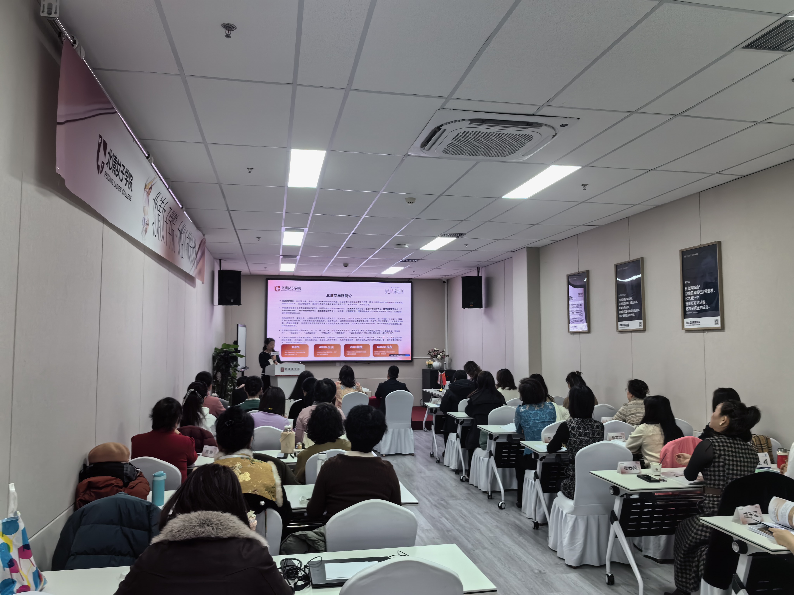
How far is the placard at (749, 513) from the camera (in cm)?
304.3
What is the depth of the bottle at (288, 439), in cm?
479.3
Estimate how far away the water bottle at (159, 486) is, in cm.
337.0
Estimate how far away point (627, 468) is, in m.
4.13
